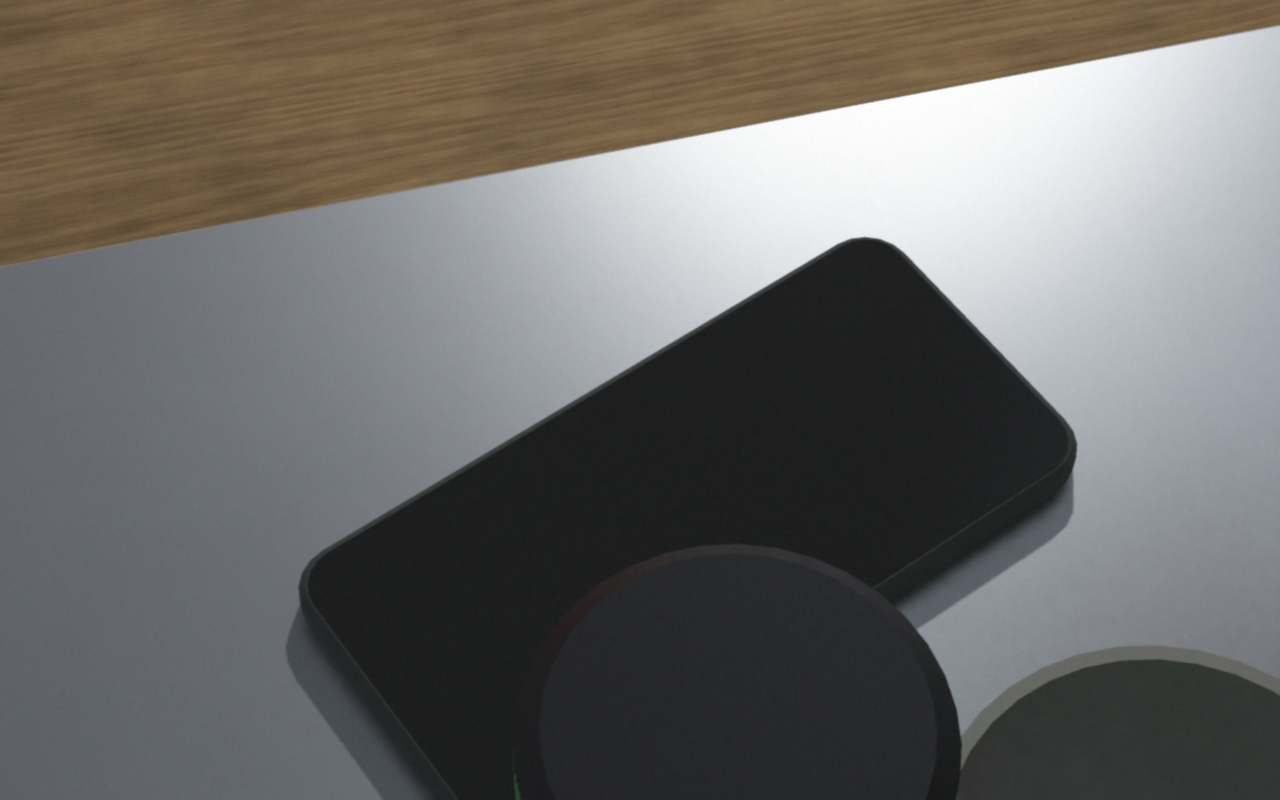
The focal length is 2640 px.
Can you measure the spot at (725, 347) to the phone @ (680, 455)? Measure in m.
Answer: 0.029 m
Judging by depth only, is the spot at (1140, 48) nearer to the viewer than the phone @ (680, 455)?
Answer: No
What depth does the camera see the spot at (880, 497) at? Measure in m.
Answer: 0.538 m
what is distance of the spot at (773, 502) to the camera
Measure in m.
Answer: 0.537 m
Can you tell how far the spot at (725, 347) is from the camera? Measure in m.
Answer: 0.558 m
